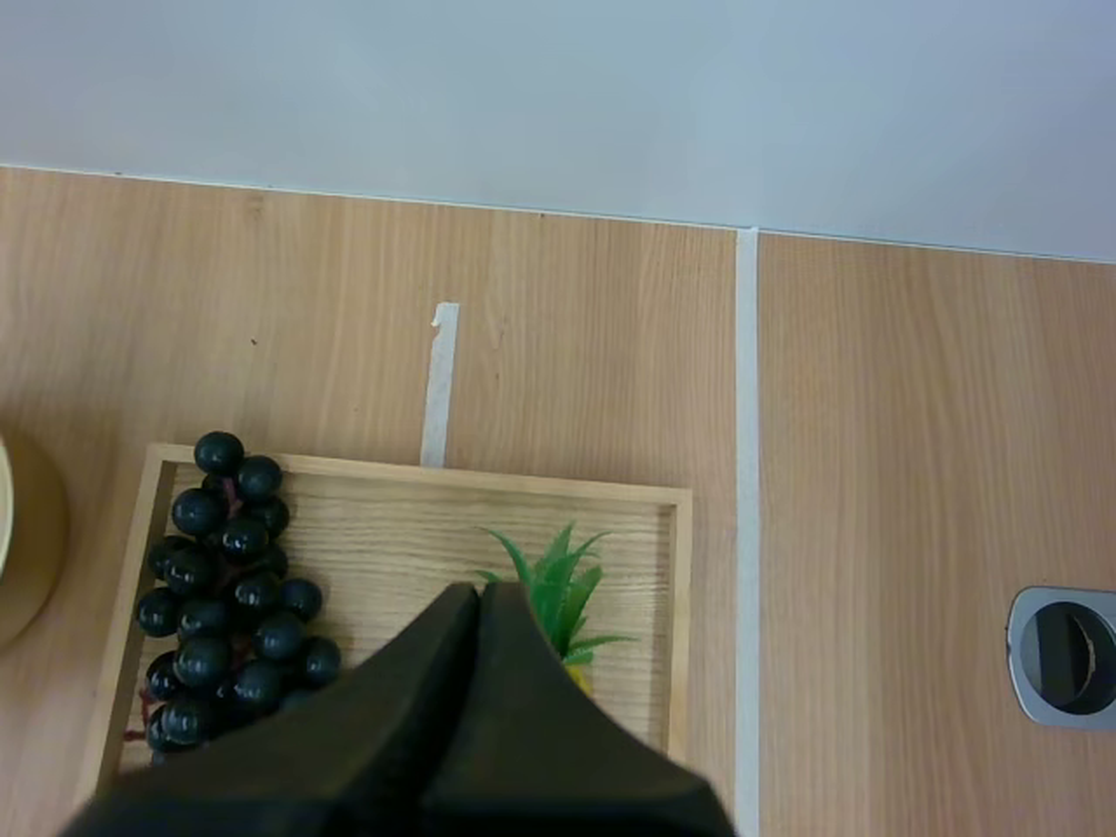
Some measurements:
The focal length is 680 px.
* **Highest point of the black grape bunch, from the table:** 6.7 cm.
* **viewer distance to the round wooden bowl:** 29.6 cm.
